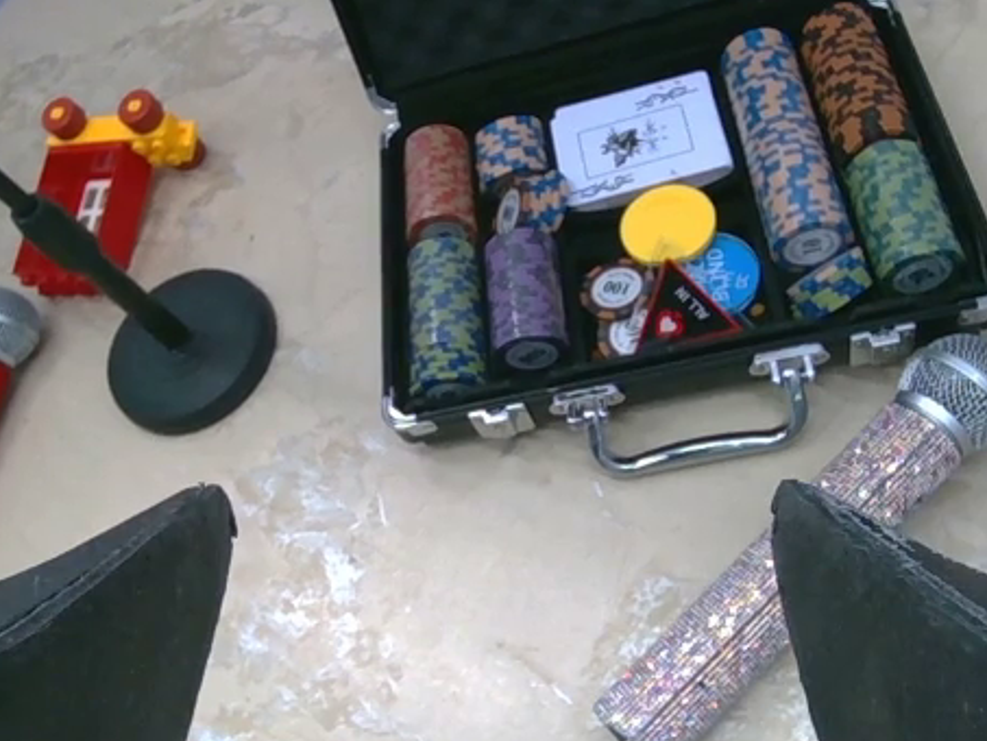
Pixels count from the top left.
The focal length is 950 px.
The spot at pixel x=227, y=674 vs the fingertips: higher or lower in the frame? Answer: In the frame, the spot at pixel x=227, y=674 appears lower than the fingertips.
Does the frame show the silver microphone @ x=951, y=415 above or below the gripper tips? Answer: In the frame, the silver microphone @ x=951, y=415 is above the gripper tips.
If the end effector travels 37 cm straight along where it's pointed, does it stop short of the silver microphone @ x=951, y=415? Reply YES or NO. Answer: NO
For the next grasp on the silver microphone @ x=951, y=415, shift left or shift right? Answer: Right, no doubt.
